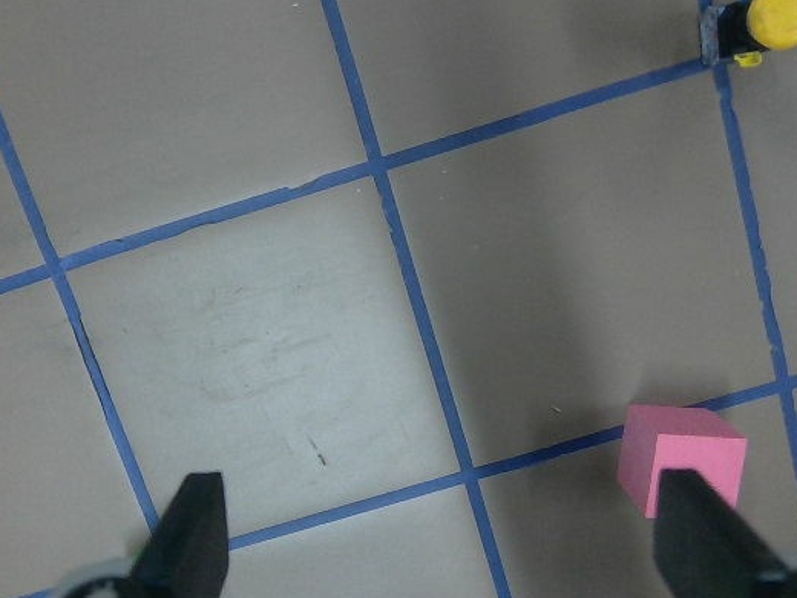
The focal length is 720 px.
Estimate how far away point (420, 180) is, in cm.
49.3
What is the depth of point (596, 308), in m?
0.51
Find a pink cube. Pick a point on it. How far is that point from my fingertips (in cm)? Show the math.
Where the fingertips would meet: pixel (441, 481), depth ≈ 15.9 cm
Pink cube: pixel (664, 436), depth ≈ 46.4 cm
Forward = object depth - fingertip depth = 46.4 - 15.9 = 30.5 cm
Right of the fingertips ≈ 16.7 cm
Down from the fingertips ≈ 4.5 cm
Distance = √(forward² + right² + down²) = √(30.5² + 16.7² + 4.5²) = 35.1 cm
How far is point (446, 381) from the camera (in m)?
0.52
